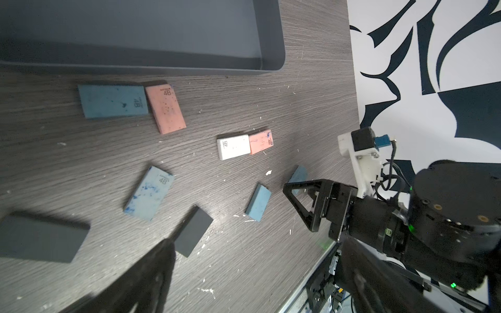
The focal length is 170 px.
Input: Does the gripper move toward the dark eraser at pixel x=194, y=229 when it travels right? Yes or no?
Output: No.
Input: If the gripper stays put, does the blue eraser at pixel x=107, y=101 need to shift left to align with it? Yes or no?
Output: No.
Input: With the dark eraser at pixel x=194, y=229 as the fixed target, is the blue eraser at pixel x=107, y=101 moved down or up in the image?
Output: Down.
